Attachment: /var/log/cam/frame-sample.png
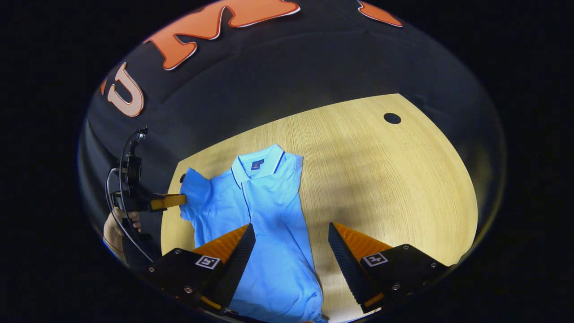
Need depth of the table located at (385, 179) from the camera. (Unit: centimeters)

24.4cm

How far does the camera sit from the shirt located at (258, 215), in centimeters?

29.6cm

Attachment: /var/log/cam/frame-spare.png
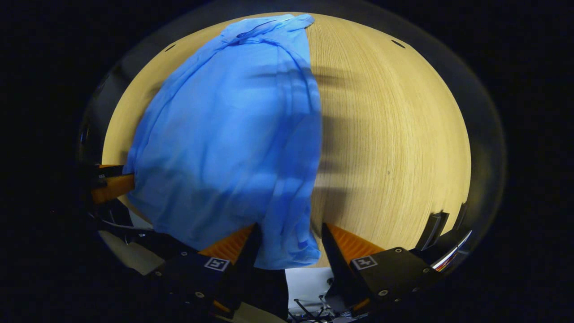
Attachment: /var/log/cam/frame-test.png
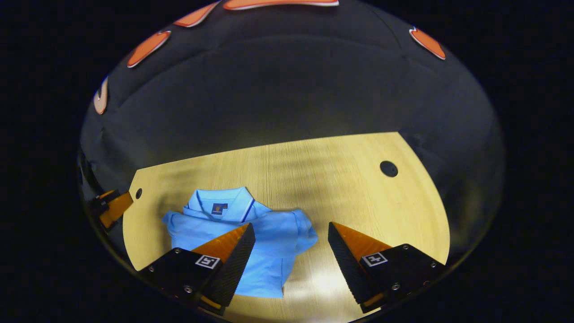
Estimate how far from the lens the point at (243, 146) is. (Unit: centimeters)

39.6cm

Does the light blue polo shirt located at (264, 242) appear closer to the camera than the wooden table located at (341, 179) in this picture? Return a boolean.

true

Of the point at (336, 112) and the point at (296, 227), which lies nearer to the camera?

the point at (296, 227)

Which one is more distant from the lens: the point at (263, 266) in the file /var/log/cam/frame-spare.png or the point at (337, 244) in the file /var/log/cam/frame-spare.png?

the point at (263, 266) in the file /var/log/cam/frame-spare.png

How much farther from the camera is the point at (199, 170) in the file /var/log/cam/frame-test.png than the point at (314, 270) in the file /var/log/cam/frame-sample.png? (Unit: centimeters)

18.2cm

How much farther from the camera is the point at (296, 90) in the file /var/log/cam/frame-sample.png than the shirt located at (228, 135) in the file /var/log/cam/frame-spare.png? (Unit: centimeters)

23.7cm

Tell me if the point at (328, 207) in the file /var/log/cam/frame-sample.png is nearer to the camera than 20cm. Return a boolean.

false

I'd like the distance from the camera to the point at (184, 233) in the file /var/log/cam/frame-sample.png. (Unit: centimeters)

34.4cm

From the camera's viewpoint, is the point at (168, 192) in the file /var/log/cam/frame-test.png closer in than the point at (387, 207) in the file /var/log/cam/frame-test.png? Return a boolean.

false

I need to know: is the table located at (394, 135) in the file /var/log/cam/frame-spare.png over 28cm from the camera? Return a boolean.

false

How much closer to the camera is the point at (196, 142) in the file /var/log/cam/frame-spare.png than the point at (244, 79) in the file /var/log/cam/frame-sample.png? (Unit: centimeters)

16.9cm

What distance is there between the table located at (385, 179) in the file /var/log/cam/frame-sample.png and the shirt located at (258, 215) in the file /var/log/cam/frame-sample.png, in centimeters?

28.7cm

